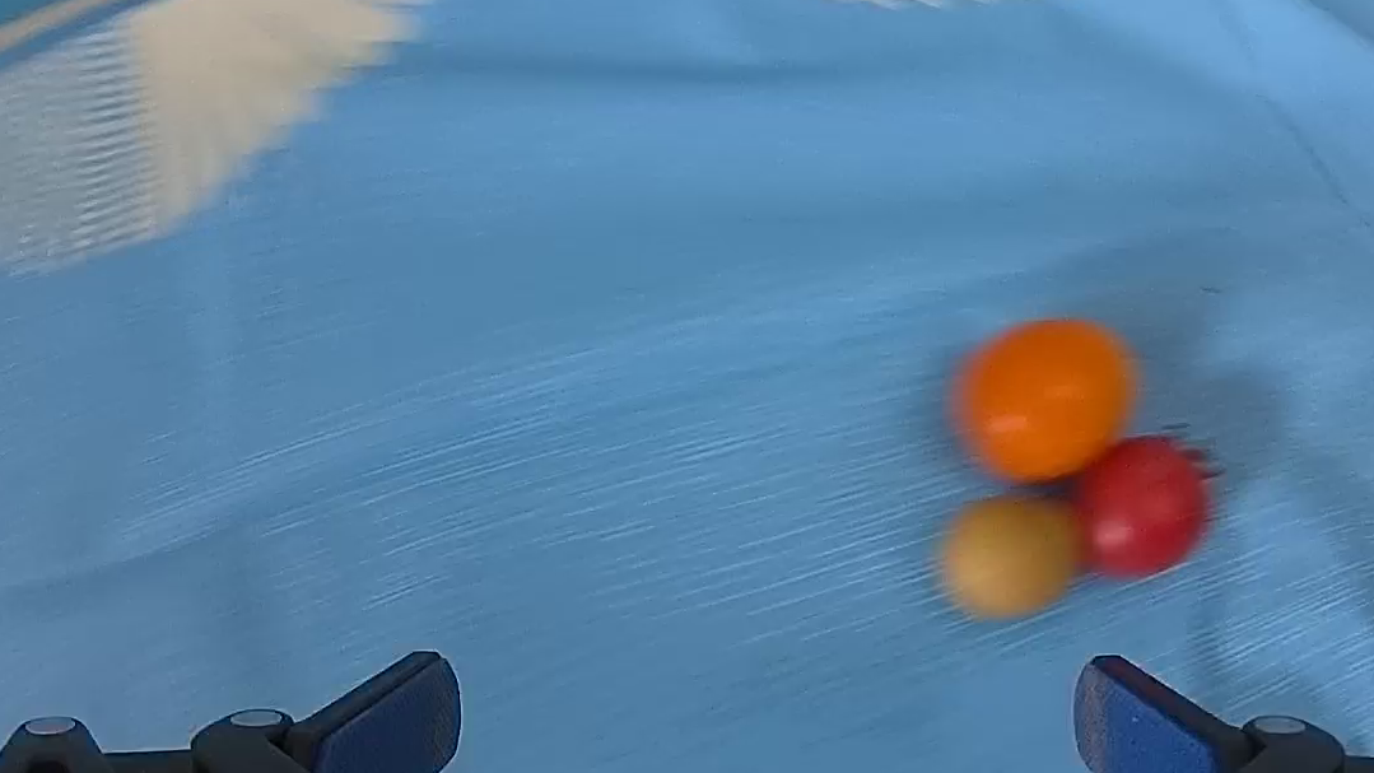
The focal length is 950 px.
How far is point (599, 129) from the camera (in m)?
0.244
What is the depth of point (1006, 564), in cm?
18.3
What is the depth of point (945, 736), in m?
0.182
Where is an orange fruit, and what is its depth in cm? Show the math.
Position in the image: (1046, 396)
Endpoints: (1006, 331), (1086, 465)
Size in the image = √((1086 - 1006)² + (465 - 331)²) = 156 px
Actual size ≈ 3.2 cm
Depth = focal length · actual size / size in the image = 950 · 3.2 / 156 = 19.5 cm
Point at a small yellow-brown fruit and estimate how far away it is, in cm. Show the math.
Position in the image: (1011, 559)
Endpoints: (939, 557), (1079, 557)
Size in the image = 1079 - 939 = 140 px
Actual size ≈ 2.9 cm
Depth = focal length · actual size / size in the image = 950 · 2.9 / 140 = 19.7 cm
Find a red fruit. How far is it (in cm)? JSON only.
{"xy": [1145, 508], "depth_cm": 18.1}
